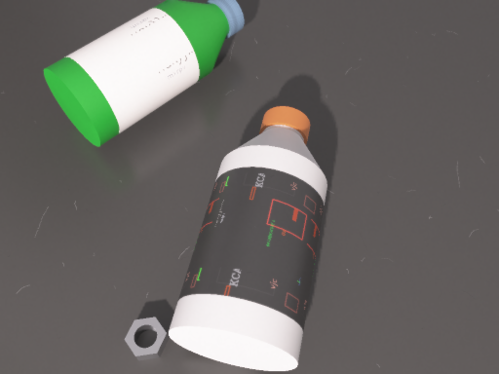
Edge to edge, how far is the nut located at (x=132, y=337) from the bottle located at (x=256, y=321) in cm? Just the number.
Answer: 1.2
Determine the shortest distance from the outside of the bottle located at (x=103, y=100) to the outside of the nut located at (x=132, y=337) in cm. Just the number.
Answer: 11.7
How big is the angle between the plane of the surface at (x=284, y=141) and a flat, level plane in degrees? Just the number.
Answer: 34
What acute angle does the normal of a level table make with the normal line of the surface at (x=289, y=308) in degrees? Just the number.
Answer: 46
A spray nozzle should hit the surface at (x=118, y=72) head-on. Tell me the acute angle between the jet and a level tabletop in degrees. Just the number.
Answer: 55
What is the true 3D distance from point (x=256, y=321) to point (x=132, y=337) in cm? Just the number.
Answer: 8.3
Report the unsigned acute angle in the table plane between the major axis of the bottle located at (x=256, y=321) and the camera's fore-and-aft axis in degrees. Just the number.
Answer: 12
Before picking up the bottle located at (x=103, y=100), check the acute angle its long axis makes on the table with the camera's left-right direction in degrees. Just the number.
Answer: 44
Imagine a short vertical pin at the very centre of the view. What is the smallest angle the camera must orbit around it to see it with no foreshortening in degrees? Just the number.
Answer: 58
